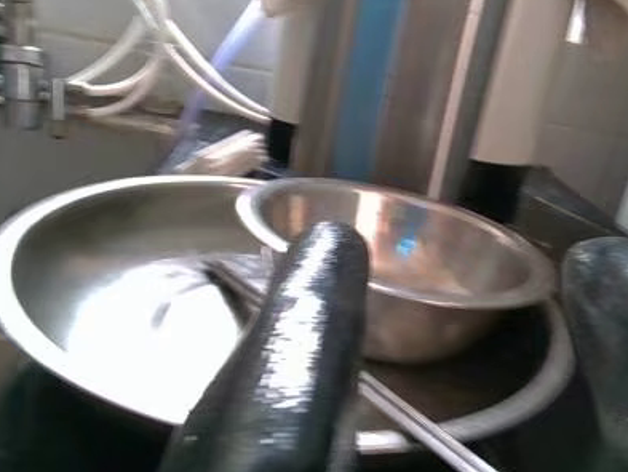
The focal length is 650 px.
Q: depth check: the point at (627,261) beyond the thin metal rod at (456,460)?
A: No.
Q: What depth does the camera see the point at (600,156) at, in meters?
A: It's roughly 0.648 m from the lens.
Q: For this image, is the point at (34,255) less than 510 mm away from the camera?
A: Yes.
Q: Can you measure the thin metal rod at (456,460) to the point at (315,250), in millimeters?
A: 93 mm or so.
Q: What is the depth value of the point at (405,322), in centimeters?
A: It's roughly 20.9 cm from the lens.
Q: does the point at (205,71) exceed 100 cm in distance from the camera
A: No.
